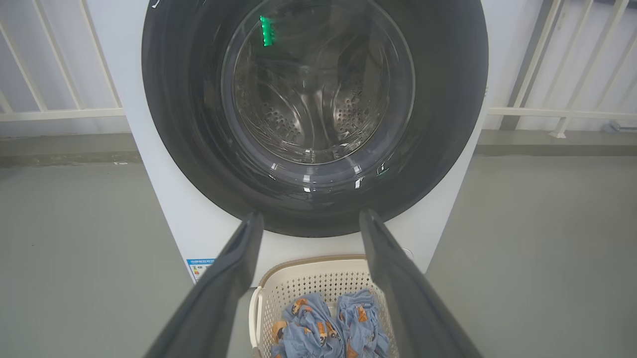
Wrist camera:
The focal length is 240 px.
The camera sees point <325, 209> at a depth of 45.0 centimetres.
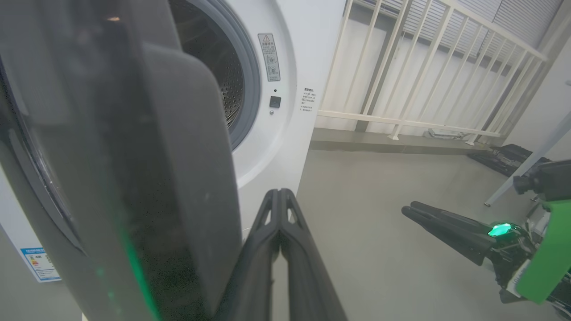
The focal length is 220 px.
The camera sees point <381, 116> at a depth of 153.1 centimetres.
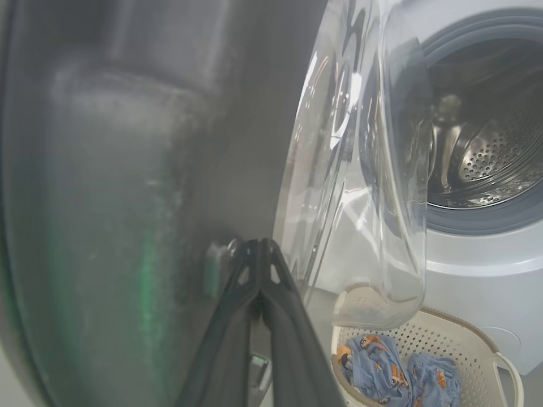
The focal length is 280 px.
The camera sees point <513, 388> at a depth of 42.5 centimetres.
